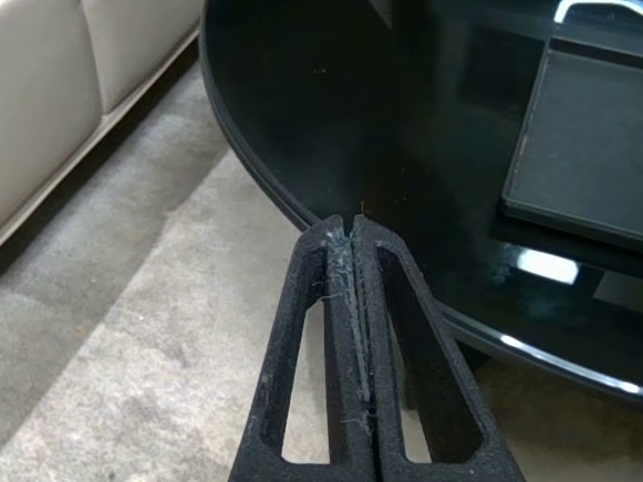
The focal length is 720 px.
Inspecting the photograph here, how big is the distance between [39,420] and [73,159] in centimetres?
40.0

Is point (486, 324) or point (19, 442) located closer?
point (486, 324)

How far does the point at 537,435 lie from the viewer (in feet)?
2.94

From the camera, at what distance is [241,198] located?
3.904 ft

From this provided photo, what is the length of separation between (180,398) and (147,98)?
26.75 inches

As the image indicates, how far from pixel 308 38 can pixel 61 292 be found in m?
0.56

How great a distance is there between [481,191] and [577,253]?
85mm

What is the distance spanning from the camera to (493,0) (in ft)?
2.54

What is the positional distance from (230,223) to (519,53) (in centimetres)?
57.4

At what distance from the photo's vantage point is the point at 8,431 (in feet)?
2.83

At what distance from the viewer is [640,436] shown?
0.90 m

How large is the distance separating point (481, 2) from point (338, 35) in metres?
0.17

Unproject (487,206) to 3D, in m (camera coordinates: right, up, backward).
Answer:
(0.122, 0.025, -0.545)

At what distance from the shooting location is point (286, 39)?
0.71 metres

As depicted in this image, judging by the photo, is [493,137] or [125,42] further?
[125,42]

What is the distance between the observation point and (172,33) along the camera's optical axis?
48.46 inches

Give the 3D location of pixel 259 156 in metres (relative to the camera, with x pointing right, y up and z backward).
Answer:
(-0.050, 0.066, -0.576)

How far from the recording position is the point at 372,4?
0.76m

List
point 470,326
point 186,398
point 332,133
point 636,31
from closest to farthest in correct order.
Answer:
point 470,326 → point 332,133 → point 636,31 → point 186,398

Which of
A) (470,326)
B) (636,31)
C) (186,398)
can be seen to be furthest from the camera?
(186,398)

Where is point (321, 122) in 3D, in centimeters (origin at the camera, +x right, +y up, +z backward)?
(-0.1, 9.8, -61.2)

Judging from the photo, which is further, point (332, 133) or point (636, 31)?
point (636, 31)

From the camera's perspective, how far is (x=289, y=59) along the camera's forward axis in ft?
2.23
